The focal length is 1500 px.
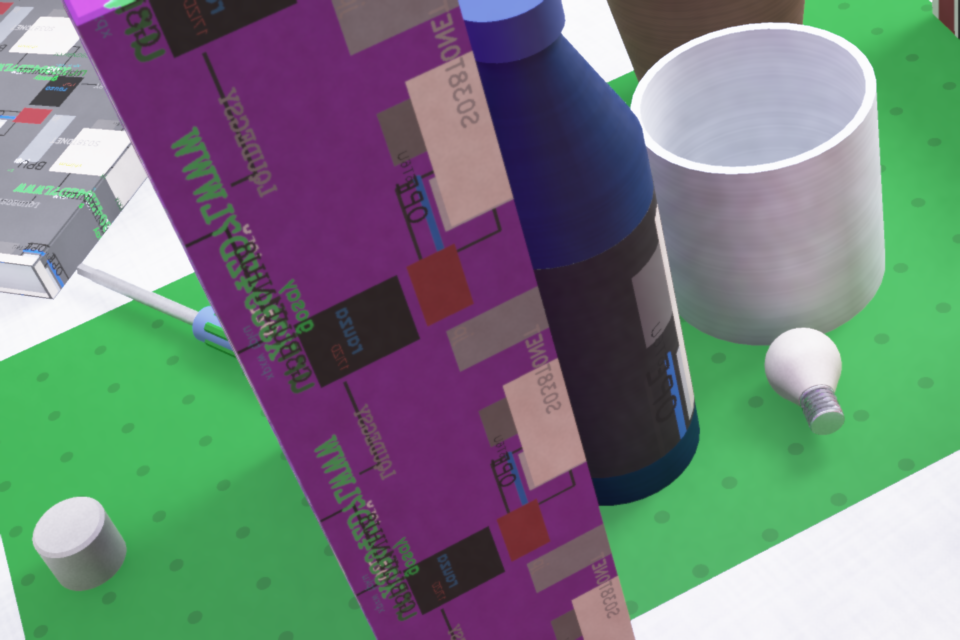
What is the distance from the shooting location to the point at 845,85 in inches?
20.51

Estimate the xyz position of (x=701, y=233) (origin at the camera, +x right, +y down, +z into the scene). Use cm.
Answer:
(7.4, -2.9, 50.2)

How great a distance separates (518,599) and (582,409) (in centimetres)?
11.6

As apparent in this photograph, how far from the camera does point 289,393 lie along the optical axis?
11.34 inches

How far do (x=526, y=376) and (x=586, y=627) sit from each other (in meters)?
0.091

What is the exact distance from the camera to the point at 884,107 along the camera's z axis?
60.7 cm

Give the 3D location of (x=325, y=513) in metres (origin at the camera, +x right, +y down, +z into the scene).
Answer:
(-0.032, 0.040, 0.311)

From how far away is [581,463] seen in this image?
33.6 cm

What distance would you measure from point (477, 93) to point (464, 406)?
0.073m

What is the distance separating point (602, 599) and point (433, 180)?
0.141 metres

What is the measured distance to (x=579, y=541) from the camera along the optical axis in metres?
0.352

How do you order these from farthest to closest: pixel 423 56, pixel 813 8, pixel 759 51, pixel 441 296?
pixel 813 8
pixel 759 51
pixel 441 296
pixel 423 56

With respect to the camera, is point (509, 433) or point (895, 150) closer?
point (509, 433)

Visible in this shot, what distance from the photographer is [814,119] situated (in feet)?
1.794

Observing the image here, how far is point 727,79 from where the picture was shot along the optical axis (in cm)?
54.3

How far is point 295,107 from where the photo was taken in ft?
0.825

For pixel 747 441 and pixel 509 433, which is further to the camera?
pixel 747 441
